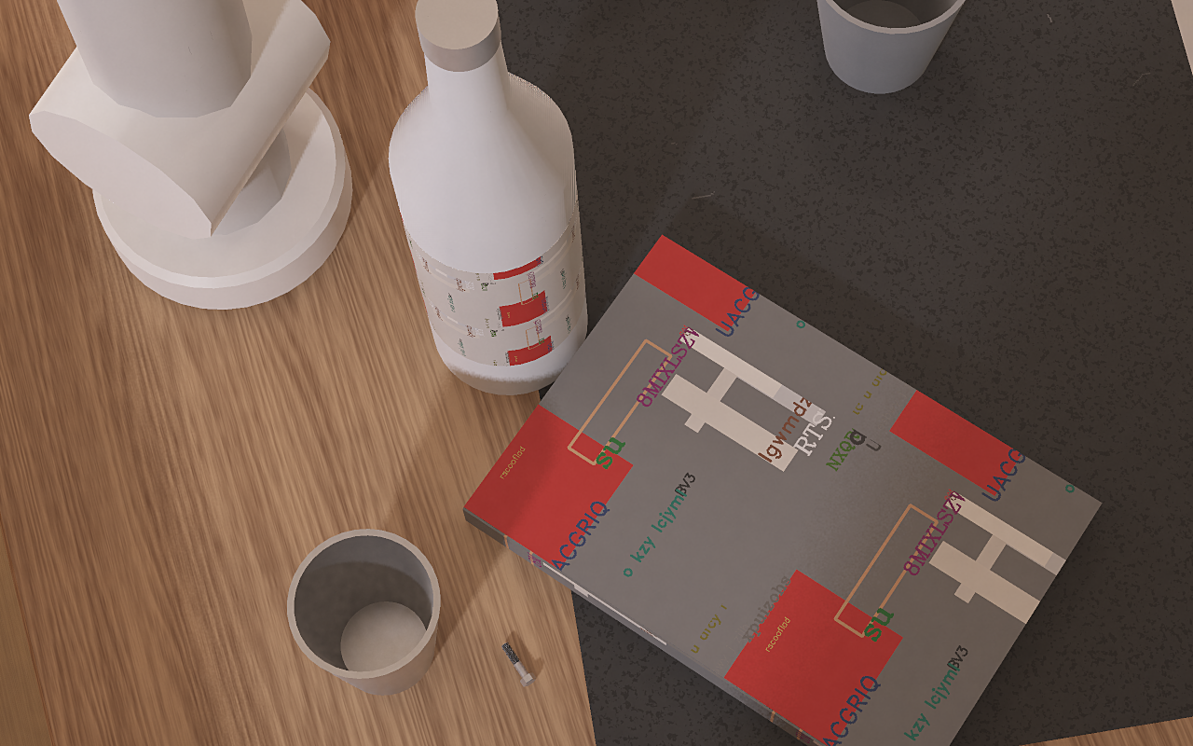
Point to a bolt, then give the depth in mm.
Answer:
(518, 666), 1016 mm

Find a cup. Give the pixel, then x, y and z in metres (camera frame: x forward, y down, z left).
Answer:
(366,610), at (1.029, 0.110, 0.107)

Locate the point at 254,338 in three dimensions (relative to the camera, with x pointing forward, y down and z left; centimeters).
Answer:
(108.2, -1.7, 16.7)

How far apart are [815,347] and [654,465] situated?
96 millimetres

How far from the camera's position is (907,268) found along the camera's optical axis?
1085 millimetres

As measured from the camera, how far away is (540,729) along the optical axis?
1011 millimetres

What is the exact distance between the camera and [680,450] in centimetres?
103.5

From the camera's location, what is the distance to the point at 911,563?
1.013 m

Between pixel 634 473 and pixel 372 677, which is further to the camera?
pixel 634 473

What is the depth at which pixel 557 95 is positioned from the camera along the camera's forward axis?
3.687 ft

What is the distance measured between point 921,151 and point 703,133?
0.109m

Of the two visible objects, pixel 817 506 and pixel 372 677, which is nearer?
pixel 372 677

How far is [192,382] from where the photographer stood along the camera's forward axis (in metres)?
1.075

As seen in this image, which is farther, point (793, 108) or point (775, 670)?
point (793, 108)

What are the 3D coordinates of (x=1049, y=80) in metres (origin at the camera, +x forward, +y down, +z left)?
(1.119, -0.148, -0.229)

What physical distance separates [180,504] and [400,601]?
11.9 cm

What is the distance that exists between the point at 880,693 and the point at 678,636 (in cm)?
9.4

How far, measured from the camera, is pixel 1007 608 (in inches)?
39.55

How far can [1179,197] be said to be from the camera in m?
1.095
